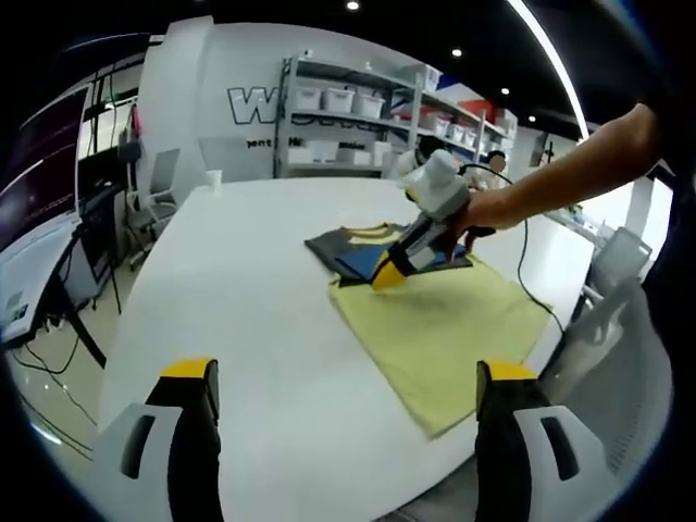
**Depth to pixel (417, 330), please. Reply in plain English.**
Relative to the camera, pixel (417, 330) sits at a depth of 27.3 cm.

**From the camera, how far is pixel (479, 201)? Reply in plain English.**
The depth of pixel (479, 201) is 27.1 cm.

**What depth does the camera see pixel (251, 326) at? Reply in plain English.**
Pixel (251, 326) appears at a camera distance of 24.7 cm.

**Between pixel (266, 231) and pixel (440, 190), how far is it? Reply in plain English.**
Pixel (440, 190) and pixel (266, 231) are 37.5 cm apart.

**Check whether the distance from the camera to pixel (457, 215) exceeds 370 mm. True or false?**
false

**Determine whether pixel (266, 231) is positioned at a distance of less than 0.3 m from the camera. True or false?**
false

